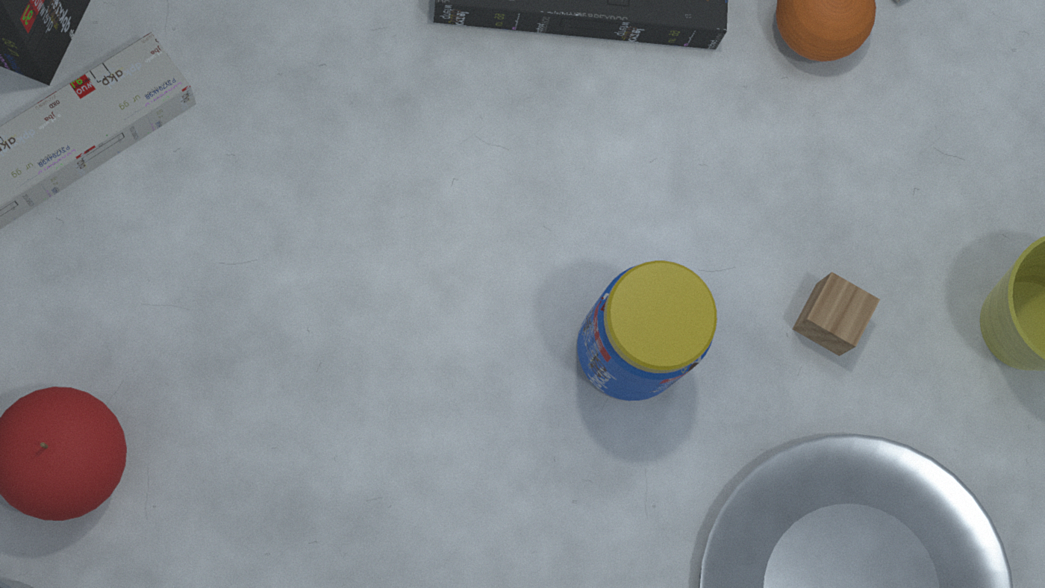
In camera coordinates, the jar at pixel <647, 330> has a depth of 90.9 cm.
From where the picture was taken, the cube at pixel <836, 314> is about 100.4 cm away.
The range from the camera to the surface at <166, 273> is 100.2 cm.
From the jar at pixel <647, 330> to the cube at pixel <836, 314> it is 16.0 cm.
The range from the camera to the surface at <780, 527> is 100.3 cm.
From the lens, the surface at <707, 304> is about 91.6 cm away.
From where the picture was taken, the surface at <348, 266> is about 101.5 cm away.
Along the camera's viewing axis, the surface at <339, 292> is 101.1 cm out.
